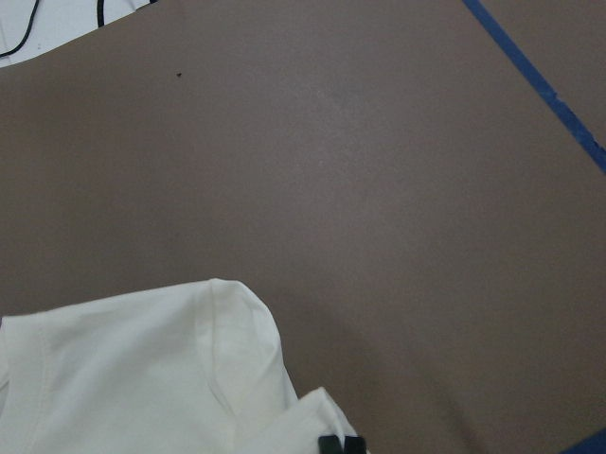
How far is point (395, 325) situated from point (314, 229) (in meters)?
0.075

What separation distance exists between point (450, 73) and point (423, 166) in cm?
7.5

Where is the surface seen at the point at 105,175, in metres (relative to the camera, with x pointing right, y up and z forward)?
(-0.138, 0.035, 0.305)

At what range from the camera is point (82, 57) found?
345 mm

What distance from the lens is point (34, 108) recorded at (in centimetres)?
33.3

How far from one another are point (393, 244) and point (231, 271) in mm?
101

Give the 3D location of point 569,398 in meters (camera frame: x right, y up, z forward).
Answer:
(0.138, -0.090, 0.227)

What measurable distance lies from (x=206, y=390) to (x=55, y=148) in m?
0.208

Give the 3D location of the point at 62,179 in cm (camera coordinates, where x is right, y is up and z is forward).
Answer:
(-17.0, 3.3, 30.8)

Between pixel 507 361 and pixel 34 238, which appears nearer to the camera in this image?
pixel 507 361

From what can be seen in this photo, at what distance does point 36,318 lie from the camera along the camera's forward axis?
0.900 ft

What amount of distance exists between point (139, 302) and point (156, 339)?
2.6 centimetres

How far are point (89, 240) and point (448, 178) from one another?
237 mm

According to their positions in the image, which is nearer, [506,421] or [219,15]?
[506,421]

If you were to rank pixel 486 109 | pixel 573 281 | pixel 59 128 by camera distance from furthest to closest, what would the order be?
pixel 59 128
pixel 486 109
pixel 573 281

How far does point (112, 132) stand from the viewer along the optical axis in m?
0.317

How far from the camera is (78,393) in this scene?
25.6cm

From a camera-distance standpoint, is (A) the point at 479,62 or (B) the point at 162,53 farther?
(B) the point at 162,53

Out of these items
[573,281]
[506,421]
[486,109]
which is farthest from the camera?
[486,109]

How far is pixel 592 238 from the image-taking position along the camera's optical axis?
0.253 meters

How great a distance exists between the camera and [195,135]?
0.308m

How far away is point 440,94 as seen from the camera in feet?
0.977

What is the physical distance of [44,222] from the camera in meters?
0.297
